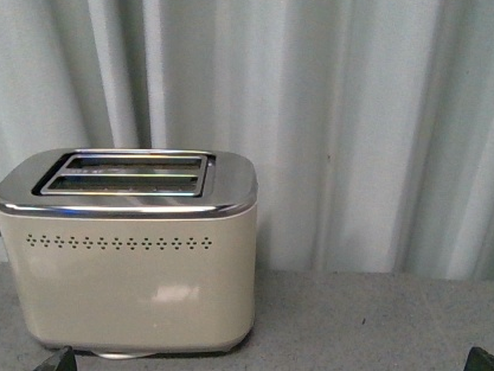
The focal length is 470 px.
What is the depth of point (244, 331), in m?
0.505
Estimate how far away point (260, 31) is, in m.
0.533
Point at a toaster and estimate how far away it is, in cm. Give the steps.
Pixel: (130, 242)
Endpoints: (7, 251), (254, 255)
Size in the image = √((254 - 7)² + (255 - 251)²) = 247 px
Real size ≈ 23.6 cm
Distance = focal length · real size / size in the image = 470 · 23.6 / 247 = 44.9 cm
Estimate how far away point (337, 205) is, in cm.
65.8
